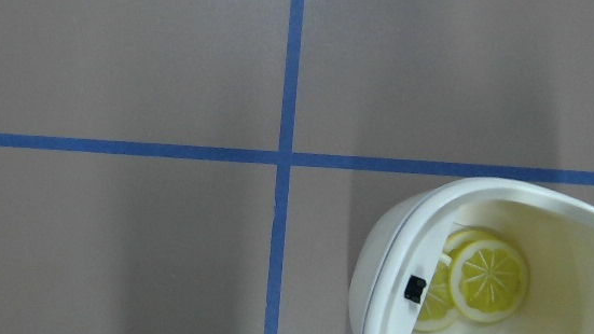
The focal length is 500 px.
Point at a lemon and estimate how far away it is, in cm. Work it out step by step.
Pixel: (489, 276)
Edge pixels: (489, 239), (489, 322)
Span in pixels = 322 - 239 = 83 px
Actual span ≈ 5.9 cm
Depth = focal length × actual span / span in pixels = 500 × 5.9 / 83 = 35.5 cm
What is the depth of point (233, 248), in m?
0.370
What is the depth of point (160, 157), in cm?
37.6
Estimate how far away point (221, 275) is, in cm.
37.0
